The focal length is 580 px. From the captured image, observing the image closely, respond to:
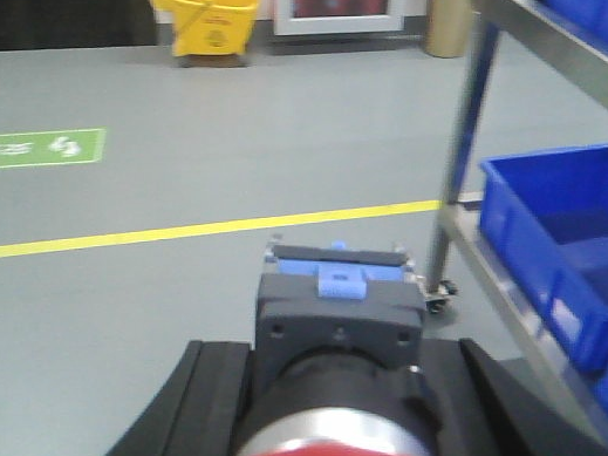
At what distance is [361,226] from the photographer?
1.935 m

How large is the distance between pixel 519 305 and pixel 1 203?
1733 millimetres

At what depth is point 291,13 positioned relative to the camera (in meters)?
3.066

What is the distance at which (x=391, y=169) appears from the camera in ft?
7.339

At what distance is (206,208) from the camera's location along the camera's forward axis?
2.015m

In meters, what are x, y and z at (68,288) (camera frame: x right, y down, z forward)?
(-0.668, 0.173, 1.691)

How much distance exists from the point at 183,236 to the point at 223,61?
1.493 meters

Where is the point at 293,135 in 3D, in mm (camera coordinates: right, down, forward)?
(-45, -390, 2444)

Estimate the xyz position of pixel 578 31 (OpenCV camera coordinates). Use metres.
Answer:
(0.404, -0.291, 0.845)

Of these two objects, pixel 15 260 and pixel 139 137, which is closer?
pixel 15 260

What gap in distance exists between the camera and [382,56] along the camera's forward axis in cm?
317.3

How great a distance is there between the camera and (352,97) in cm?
274.5

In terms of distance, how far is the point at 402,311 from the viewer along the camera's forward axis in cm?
10.6

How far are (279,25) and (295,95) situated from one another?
559 millimetres

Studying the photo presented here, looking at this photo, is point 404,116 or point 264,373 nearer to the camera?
point 264,373

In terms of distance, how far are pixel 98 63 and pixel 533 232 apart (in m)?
2.618

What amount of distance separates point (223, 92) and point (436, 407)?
2801 mm

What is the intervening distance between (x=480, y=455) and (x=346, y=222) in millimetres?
1868

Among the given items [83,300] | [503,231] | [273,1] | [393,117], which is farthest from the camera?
[273,1]

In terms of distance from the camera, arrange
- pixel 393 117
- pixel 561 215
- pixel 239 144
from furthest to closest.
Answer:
pixel 393 117 > pixel 239 144 > pixel 561 215

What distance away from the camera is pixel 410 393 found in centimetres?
10.1

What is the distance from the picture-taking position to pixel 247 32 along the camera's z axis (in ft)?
9.682

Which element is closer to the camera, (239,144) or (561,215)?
(561,215)
